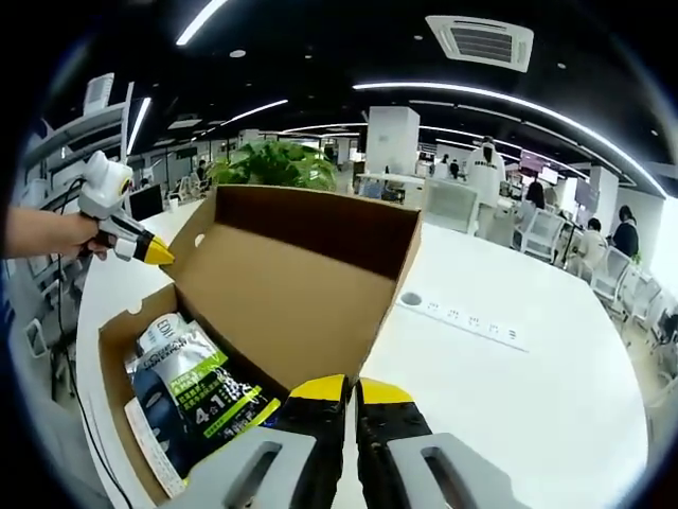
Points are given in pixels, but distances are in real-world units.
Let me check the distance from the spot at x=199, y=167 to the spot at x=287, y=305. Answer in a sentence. As the crow flies, the spot at x=199, y=167 to the spot at x=287, y=305 is 715.3 cm.
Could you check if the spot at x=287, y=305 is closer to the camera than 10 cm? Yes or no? no
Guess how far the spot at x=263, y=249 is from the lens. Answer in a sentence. The spot at x=263, y=249 lies at roughly 22.9 cm from the camera.
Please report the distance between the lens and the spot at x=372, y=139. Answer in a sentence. From the lens, the spot at x=372, y=139 is about 462.4 cm away.
